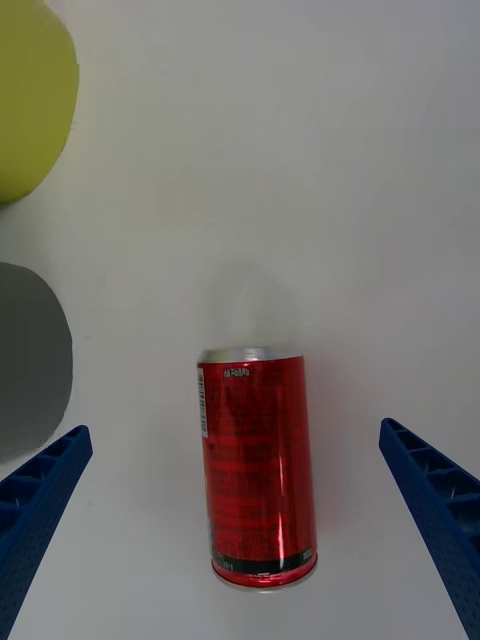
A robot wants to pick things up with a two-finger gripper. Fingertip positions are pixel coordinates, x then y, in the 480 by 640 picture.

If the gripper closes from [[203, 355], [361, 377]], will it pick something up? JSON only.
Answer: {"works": false, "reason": "off_balance"}

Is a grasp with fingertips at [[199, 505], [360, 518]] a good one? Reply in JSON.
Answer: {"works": true}

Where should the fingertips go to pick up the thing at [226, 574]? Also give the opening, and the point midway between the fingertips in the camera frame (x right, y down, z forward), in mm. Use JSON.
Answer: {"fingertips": [[199, 467], [354, 507]], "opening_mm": 82, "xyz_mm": [15, 80, 193]}

